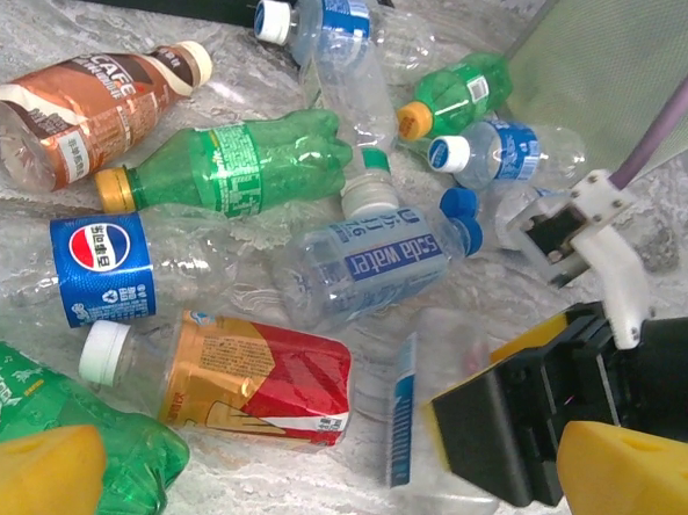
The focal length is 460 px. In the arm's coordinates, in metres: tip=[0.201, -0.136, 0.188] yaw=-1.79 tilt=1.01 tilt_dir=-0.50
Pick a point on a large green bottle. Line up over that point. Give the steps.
Large green bottle: at (4, 397)
Spot straight below the gripper: (196, 497)
Offset right in the picture ~ -0.086 m
Offset up in the picture ~ 0.030 m
Picture right, in the arm's axes = (cos(yaw), sin(yaw)) = (cos(-1.79), sin(-1.79)) = (-0.217, -0.976)
Picture up, in the arm's axes = (-sin(yaw), cos(yaw)) = (0.976, -0.217)
Move = offset right * picture right + offset up * picture up = -0.086 * (-0.217, -0.976) + 0.030 * (0.976, -0.217) = (0.048, 0.077) m
Target = tip + move = (0.201, -0.136) + (0.048, 0.077) = (0.249, -0.059) m
Length of the move = sqrt(0.048**2 + 0.077**2) = 0.091 m
Lined up before moving (within 0.02 m)? 0.091 >= 0.02, so no
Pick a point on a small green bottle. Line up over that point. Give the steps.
Small green bottle: at (255, 165)
Spot straight below the gripper: (196, 497)
Offset right in the picture ~ 0.003 m
Offset up in the picture ~ 0.179 m
Picture right, in the arm's axes = (cos(yaw), sin(yaw)) = (cos(-1.79), sin(-1.79)) = (-0.217, -0.976)
Picture up, in the arm's axes = (-sin(yaw), cos(yaw)) = (0.976, -0.217)
Move = offset right * picture right + offset up * picture up = 0.003 * (-0.217, -0.976) + 0.179 * (0.976, -0.217) = (0.174, -0.042) m
Target = tip + move = (0.201, -0.136) + (0.174, -0.042) = (0.375, -0.178) m
Length of the move = sqrt(0.174**2 + (-0.042)**2) = 0.179 m
Lined up before moving (within 0.02 m)? 0.179 >= 0.02, so no
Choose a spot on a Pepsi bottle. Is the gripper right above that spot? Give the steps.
Pepsi bottle: at (44, 275)
Spot straight below the gripper: (196, 497)
Offset right in the picture ~ -0.087 m
Offset up in the picture ~ 0.087 m
Picture right, in the arm's axes = (cos(yaw), sin(yaw)) = (cos(-1.79), sin(-1.79)) = (-0.217, -0.976)
Picture up, in the arm's axes = (-sin(yaw), cos(yaw)) = (0.976, -0.217)
Move = offset right * picture right + offset up * picture up = -0.087 * (-0.217, -0.976) + 0.087 * (0.976, -0.217) = (0.104, 0.066) m
Target = tip + move = (0.201, -0.136) + (0.104, 0.066) = (0.305, -0.070) m
Length of the move = sqrt(0.104**2 + 0.066**2) = 0.123 m
Lined up (within 0.02 m)? 0.123 >= 0.02, so no
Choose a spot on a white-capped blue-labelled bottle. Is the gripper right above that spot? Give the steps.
White-capped blue-labelled bottle: at (495, 151)
Spot straight below the gripper: (196, 497)
Offset right in the picture ~ 0.204 m
Offset up in the picture ~ 0.265 m
Picture right, in the arm's axes = (cos(yaw), sin(yaw)) = (cos(-1.79), sin(-1.79)) = (-0.217, -0.976)
Picture up, in the arm's axes = (-sin(yaw), cos(yaw)) = (0.976, -0.217)
Move = offset right * picture right + offset up * picture up = 0.204 * (-0.217, -0.976) + 0.265 * (0.976, -0.217) = (0.214, -0.257) m
Target = tip + move = (0.201, -0.136) + (0.214, -0.257) = (0.415, -0.393) m
Length of the move = sqrt(0.214**2 + (-0.257)**2) = 0.334 m
Lined up (within 0.02 m)? 0.334 >= 0.02, so no
